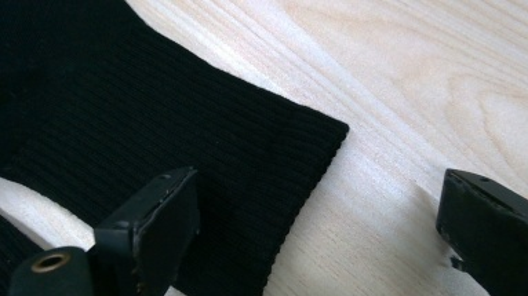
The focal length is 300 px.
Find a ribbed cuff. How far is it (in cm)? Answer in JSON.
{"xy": [138, 103], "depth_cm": 10.3}
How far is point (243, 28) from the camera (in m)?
0.130
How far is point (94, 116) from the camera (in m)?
0.101
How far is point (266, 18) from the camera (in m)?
0.132
